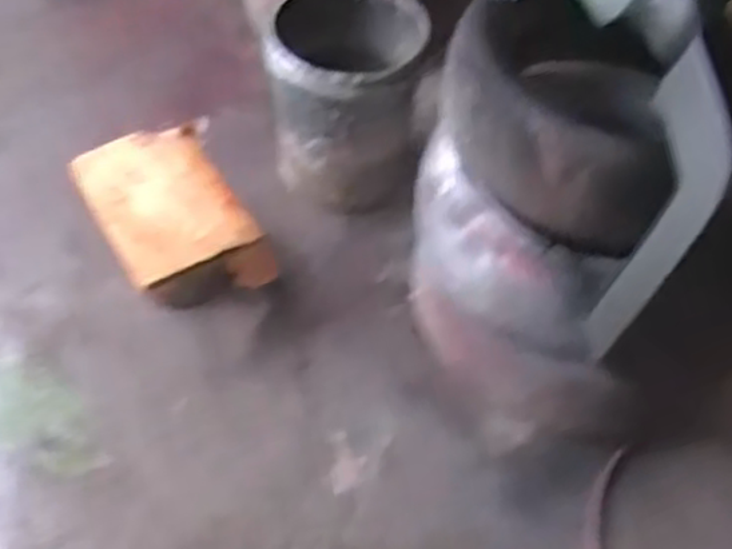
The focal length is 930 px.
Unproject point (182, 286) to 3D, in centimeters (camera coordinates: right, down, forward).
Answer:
(-34.6, 2.3, 174.0)

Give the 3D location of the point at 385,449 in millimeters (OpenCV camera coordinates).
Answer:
(33, 301, 1592)

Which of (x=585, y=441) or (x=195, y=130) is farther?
(x=195, y=130)

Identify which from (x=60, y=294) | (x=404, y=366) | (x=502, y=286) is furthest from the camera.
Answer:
(x=60, y=294)

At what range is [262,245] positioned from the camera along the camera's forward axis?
158.5 centimetres

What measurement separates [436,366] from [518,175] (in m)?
0.380

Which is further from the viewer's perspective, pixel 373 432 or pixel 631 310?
pixel 373 432

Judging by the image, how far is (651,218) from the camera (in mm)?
1321

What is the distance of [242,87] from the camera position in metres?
1.914

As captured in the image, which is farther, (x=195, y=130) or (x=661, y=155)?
(x=195, y=130)

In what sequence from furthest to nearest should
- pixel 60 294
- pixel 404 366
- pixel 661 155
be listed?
pixel 60 294, pixel 404 366, pixel 661 155

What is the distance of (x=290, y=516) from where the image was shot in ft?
4.858

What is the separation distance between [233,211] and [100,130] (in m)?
0.578

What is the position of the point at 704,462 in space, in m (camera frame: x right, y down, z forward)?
(0.562, 0.313, 1.561)

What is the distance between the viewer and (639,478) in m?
1.556

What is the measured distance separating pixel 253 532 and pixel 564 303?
606mm

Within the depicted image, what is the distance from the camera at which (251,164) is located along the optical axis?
1.937 m

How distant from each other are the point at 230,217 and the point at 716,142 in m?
0.775

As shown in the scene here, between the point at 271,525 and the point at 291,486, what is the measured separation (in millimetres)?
70

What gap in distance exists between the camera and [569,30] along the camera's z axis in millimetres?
1524

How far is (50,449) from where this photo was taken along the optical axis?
155.9cm

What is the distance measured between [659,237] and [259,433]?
706mm

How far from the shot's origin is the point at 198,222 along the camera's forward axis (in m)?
1.569
